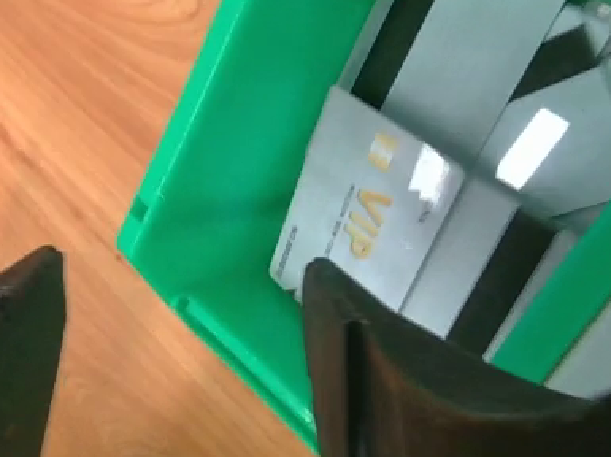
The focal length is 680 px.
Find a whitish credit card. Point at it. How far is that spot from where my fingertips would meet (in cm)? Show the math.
Where the fingertips would meet: at (181, 264), depth ≈ 14.9 cm
Whitish credit card: at (376, 186), depth ≈ 22.5 cm
Forward = object depth − fingertip depth = 22.5 − 14.9 = 7.6 cm
Right of the fingertips ≈ 6.1 cm
Down from the fingertips ≈ -1.6 cm
Straight-line distance = √(forward² + right² + down²) = √(7.6² + 6.1² + (-1.6)²) = 9.9 cm
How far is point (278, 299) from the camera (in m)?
0.263
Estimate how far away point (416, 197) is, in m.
0.216
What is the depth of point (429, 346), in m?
0.091
